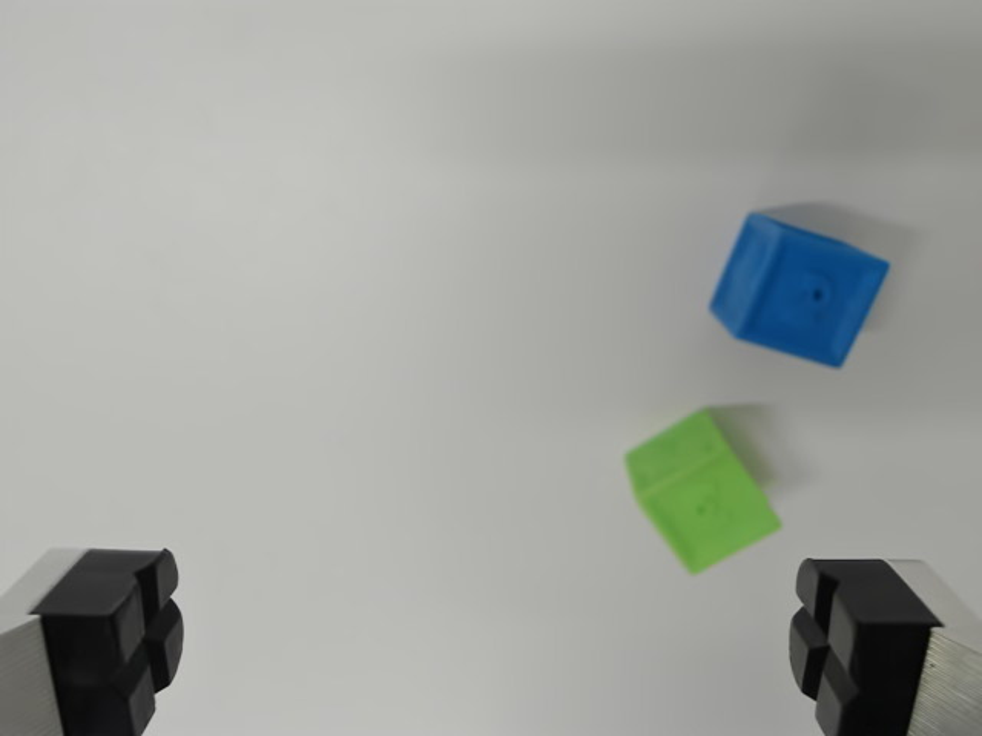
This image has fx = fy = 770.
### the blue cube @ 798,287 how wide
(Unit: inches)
Probably around 2.8 in.

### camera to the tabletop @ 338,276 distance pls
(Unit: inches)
Estimated at 16.6 in.

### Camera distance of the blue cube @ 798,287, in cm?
Its depth is about 36.3 cm.

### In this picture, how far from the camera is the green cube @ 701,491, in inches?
The green cube @ 701,491 sits about 15.7 in away.

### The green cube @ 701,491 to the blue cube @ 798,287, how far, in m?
Close to 0.113 m.

